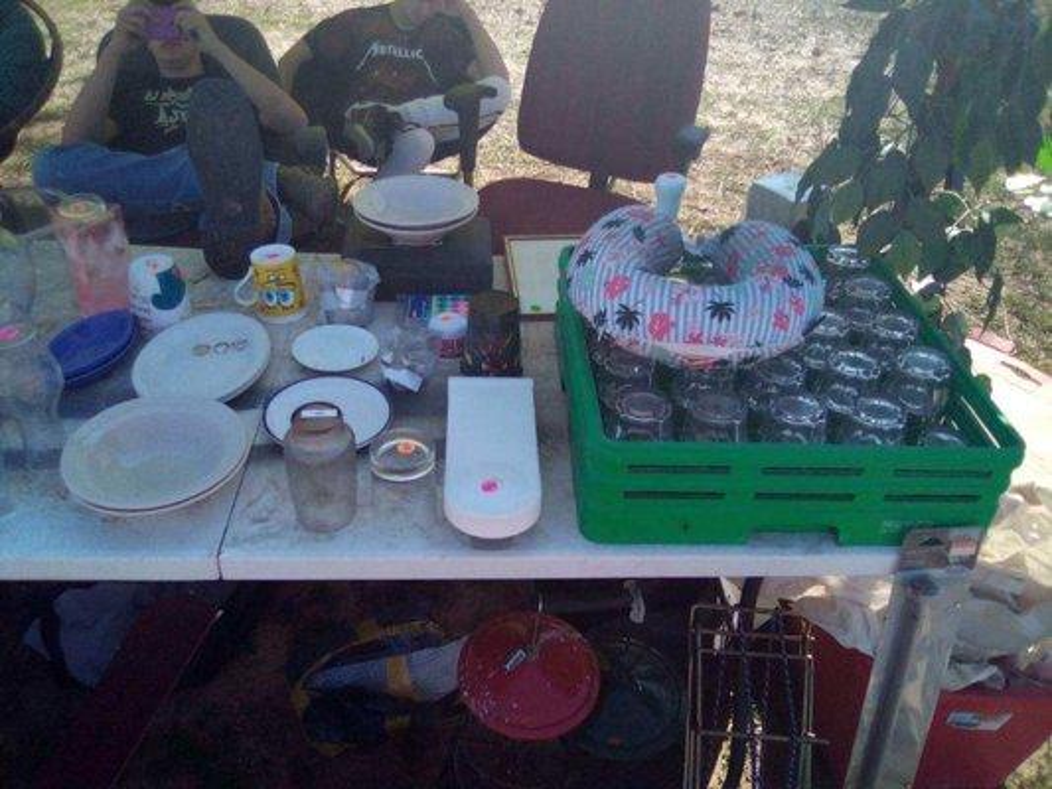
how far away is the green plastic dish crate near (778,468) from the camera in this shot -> From where the picture was taken, the green plastic dish crate near (778,468) is about 1497 mm away.
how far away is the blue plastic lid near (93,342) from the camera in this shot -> From where the picture was taken, the blue plastic lid near (93,342) is about 1807 mm away.
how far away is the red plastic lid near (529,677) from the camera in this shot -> From where the picture was taken, the red plastic lid near (529,677) is about 1881 mm away.
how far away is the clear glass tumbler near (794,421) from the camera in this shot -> From where the picture was taken, the clear glass tumbler near (794,421) is about 1572 mm away.
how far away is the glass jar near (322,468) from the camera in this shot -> From where the picture was taken, the glass jar near (322,468) is about 1532 mm away.
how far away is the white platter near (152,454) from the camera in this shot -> From where the picture was taken, the white platter near (152,454) is about 1620 mm away.
